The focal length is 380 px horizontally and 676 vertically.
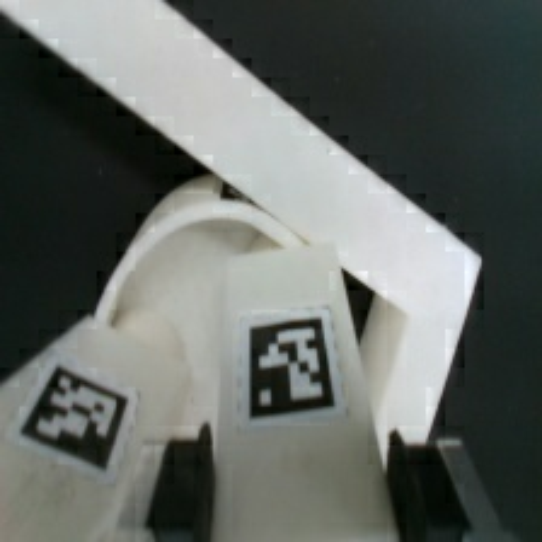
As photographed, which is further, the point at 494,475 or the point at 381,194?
the point at 494,475

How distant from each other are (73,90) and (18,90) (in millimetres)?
20

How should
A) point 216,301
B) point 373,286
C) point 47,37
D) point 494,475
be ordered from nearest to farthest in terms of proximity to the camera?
point 47,37, point 373,286, point 216,301, point 494,475

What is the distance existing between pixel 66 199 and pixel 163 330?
0.047m

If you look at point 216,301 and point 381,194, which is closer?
point 381,194

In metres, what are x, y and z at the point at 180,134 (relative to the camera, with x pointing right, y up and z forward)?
(-0.030, 0.024, 0.121)

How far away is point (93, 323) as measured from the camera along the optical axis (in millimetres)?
133

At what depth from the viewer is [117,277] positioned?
136mm

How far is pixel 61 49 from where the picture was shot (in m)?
0.114

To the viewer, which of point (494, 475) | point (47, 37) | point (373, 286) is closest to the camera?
point (47, 37)

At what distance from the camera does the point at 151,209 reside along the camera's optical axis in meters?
0.153

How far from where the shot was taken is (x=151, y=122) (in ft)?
0.393

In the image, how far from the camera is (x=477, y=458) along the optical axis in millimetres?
181

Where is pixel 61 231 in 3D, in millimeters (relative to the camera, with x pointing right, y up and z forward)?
(-85, 8, 152)

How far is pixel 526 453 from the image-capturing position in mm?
183

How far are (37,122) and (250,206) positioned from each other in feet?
0.281

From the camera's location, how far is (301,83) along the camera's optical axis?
0.149 meters

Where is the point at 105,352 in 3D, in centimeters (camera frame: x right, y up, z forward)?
(-5.6, -1.6, 12.8)

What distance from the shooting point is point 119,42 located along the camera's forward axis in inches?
4.52

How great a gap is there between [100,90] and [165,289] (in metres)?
0.048

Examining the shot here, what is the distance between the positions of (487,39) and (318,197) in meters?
0.083

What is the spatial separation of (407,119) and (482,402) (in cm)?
8.4

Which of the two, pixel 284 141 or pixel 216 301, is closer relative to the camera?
pixel 284 141
